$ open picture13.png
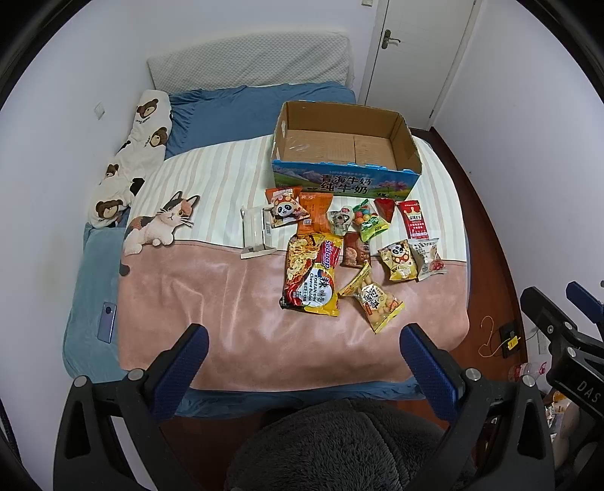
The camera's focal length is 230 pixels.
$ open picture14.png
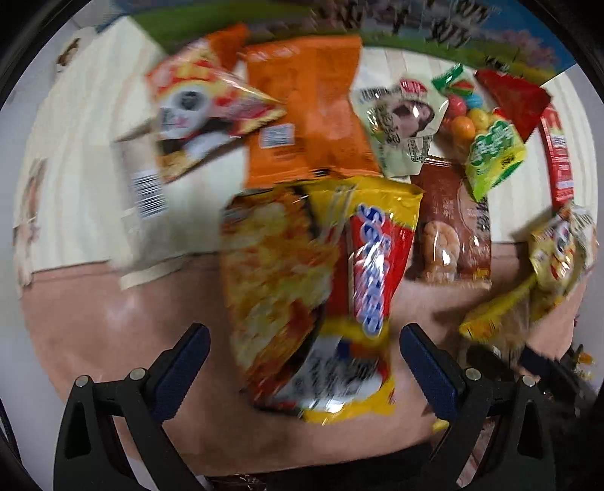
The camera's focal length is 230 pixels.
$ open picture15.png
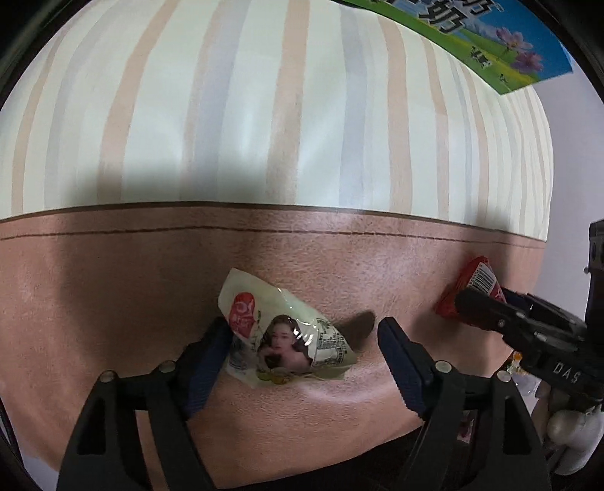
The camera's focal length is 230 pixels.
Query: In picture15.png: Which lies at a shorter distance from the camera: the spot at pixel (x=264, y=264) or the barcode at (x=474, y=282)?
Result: The spot at pixel (x=264, y=264)
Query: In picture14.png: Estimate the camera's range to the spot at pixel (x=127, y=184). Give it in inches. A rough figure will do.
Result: 7 inches
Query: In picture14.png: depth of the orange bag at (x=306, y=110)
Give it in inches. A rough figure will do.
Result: 7 inches
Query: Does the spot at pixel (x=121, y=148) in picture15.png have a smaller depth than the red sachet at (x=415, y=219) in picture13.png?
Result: Yes
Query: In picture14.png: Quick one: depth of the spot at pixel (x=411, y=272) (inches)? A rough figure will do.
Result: 8 inches
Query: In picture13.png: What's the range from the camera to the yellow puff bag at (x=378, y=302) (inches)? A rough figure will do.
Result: 18 inches
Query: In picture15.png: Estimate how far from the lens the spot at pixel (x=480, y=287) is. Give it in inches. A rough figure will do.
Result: 3 inches
